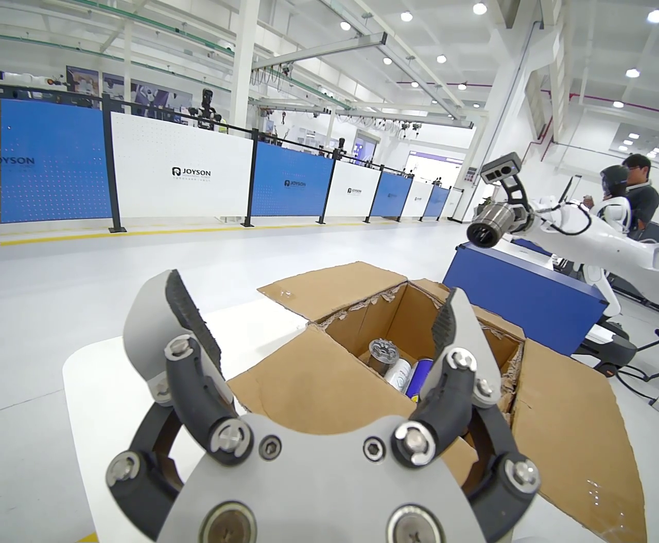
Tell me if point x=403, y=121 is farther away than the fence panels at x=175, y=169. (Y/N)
Y
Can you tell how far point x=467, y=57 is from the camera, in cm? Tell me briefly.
Point x=467, y=57 is at a depth of 671.4 cm.
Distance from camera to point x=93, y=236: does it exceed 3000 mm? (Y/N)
N
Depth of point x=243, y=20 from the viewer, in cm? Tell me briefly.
From the viewpoint of this photo, point x=243, y=20 is 239.6 cm away.
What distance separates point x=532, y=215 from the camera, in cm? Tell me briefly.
The distance between the lens and point x=532, y=215 is 47.6 cm.
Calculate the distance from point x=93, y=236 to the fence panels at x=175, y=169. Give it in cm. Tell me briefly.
Between point x=93, y=236 and the fence panels at x=175, y=169, the distance is 97.5 cm.
